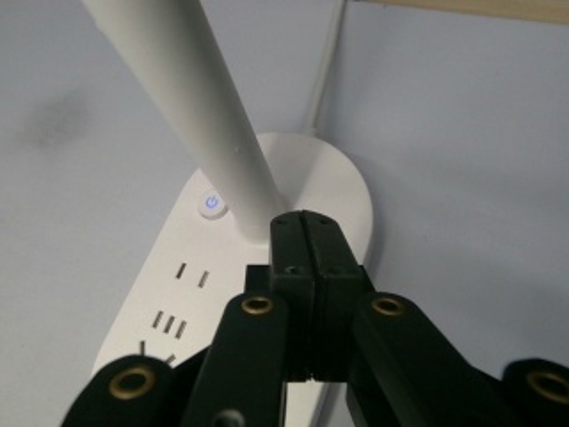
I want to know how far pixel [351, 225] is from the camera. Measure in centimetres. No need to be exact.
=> Roughly 17 cm
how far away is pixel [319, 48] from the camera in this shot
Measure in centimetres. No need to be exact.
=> Roughly 26 cm
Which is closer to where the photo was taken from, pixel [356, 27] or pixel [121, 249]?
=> Pixel [121, 249]
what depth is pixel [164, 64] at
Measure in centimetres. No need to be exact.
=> Roughly 9 cm
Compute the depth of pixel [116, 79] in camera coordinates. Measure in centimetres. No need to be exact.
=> Roughly 29 cm
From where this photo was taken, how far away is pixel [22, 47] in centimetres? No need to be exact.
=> Roughly 33 cm
